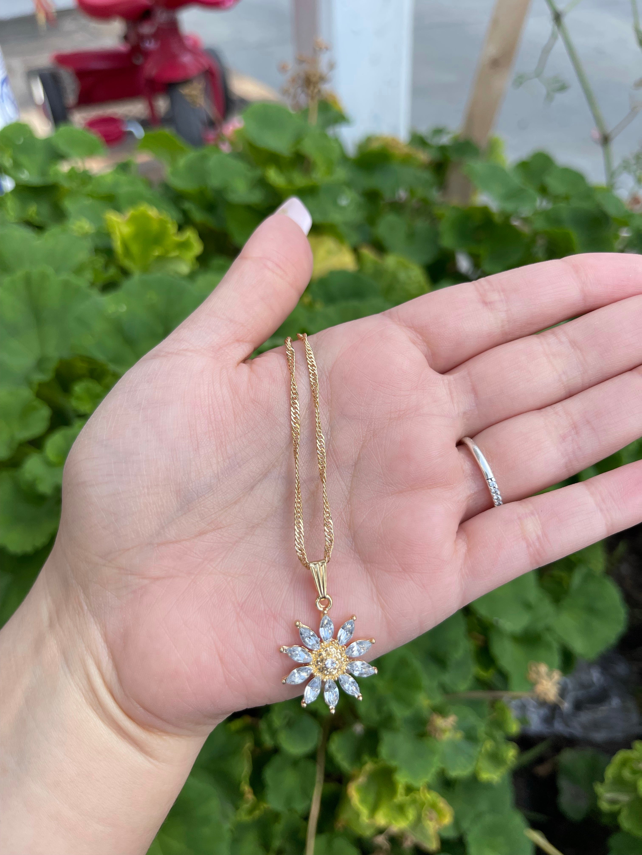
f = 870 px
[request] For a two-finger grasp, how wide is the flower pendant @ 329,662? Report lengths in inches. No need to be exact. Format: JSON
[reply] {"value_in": 1}
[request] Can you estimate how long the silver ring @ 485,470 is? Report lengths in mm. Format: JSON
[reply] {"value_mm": 20}
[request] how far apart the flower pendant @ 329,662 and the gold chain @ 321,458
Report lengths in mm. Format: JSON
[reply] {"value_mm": 52}
